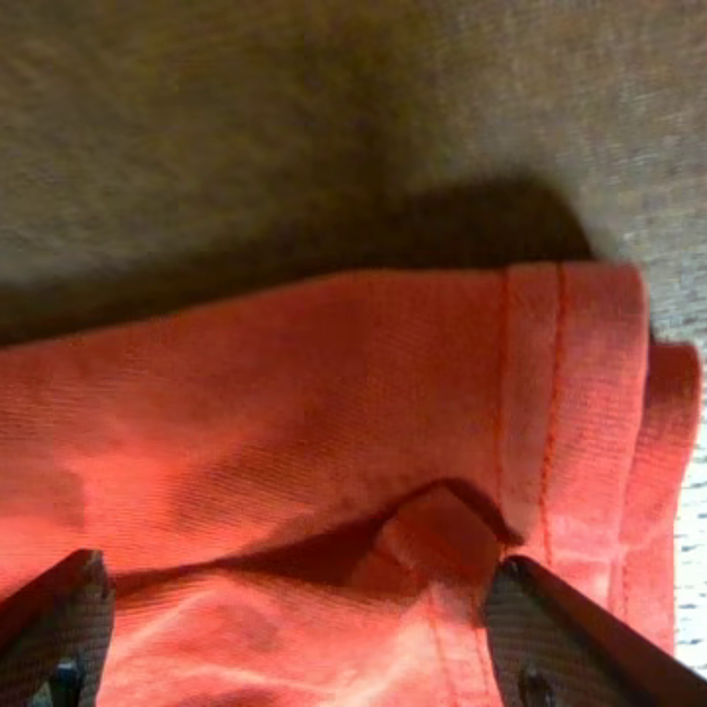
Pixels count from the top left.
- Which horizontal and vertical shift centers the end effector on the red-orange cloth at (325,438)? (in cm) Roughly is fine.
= 0 to the right, 2 up
